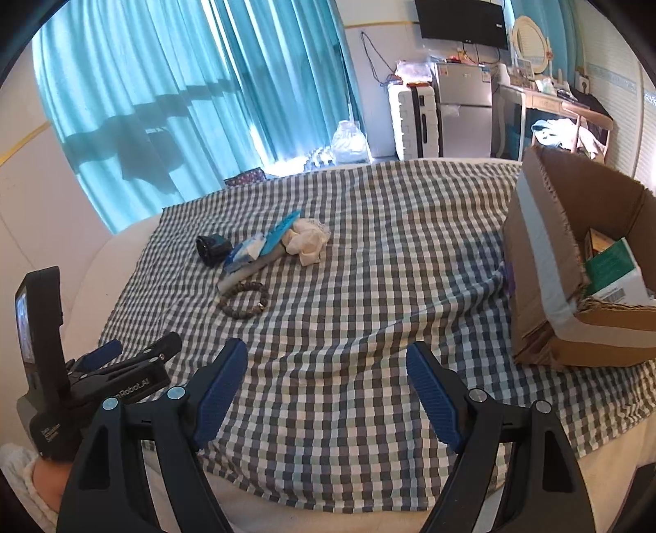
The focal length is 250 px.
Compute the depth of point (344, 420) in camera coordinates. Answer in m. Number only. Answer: 0.224
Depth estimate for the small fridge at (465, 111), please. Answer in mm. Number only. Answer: 1215
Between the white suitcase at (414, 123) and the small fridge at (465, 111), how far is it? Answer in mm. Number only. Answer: 384
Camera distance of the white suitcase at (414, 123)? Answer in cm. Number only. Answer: 135.5
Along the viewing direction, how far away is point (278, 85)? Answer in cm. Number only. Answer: 160.3
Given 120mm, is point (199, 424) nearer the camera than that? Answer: yes
